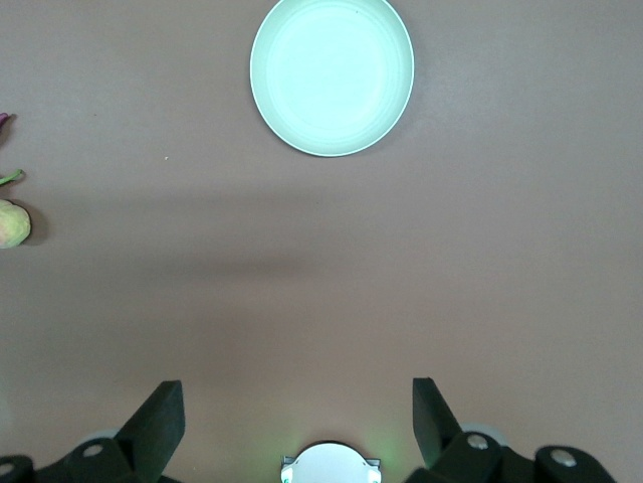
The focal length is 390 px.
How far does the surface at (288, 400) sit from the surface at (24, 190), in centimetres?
About 55.9 cm.
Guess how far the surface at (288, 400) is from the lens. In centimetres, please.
Approximately 69.5 cm.
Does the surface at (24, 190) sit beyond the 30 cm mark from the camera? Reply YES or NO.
YES
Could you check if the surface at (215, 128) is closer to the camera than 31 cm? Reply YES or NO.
NO
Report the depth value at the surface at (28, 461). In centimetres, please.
Roughly 10.0 cm from the viewpoint.
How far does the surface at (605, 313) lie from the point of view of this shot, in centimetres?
That's 62.8 cm.
